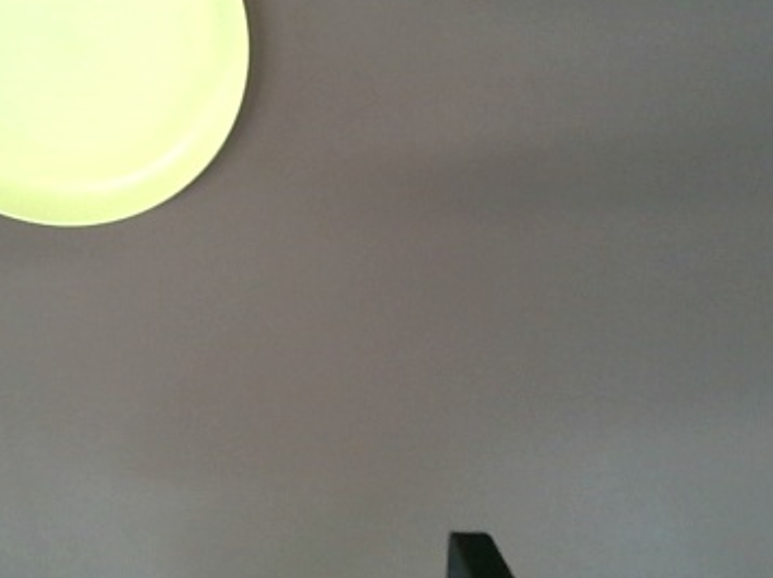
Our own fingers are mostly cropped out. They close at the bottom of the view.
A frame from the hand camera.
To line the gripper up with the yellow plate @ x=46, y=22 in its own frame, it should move 9.1 centimetres left and 13.9 centimetres up.
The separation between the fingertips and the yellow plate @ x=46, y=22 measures 30.5 centimetres.
